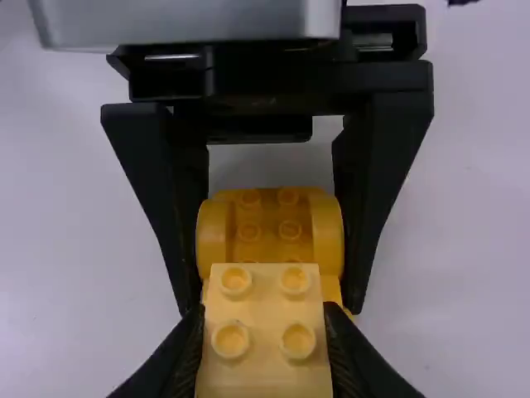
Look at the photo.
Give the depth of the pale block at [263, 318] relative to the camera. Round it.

Around 8 cm

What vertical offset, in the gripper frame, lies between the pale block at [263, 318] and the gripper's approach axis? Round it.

1 cm up

